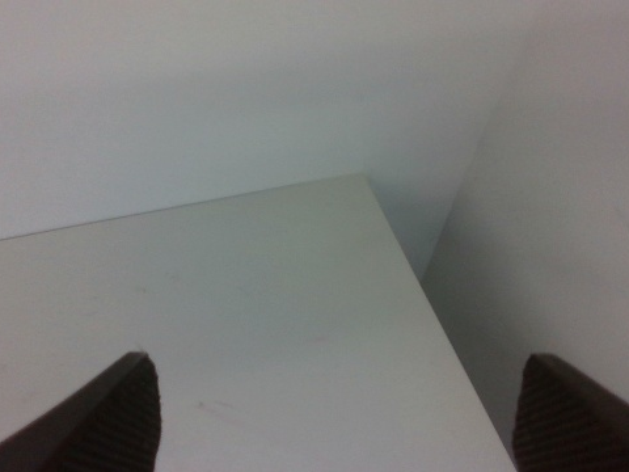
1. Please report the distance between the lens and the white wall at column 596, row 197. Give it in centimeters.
From where the picture was taken, the white wall at column 596, row 197 is about 57.3 centimeters away.
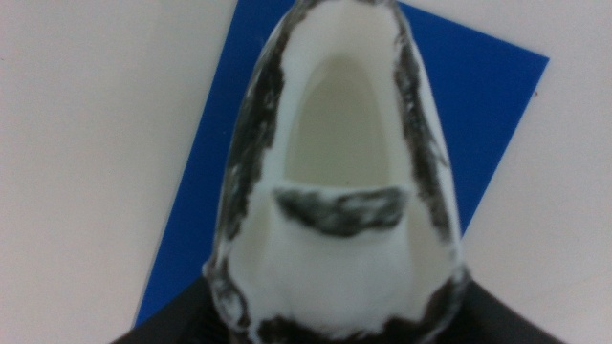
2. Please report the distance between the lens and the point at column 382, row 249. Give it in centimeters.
From where the picture was taken, the point at column 382, row 249 is about 9.2 centimeters away.
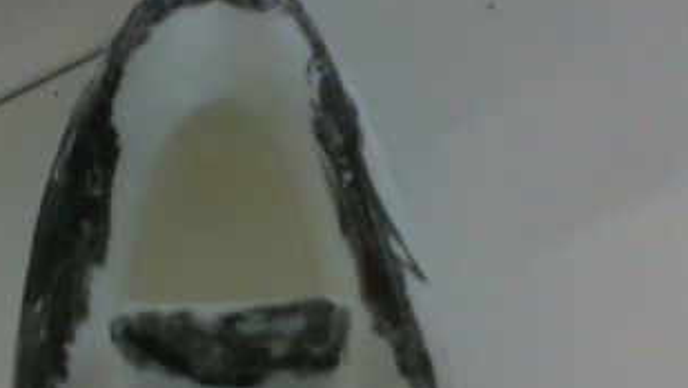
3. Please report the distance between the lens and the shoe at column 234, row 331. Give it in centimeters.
From where the picture was taken, the shoe at column 234, row 331 is about 9.8 centimeters away.
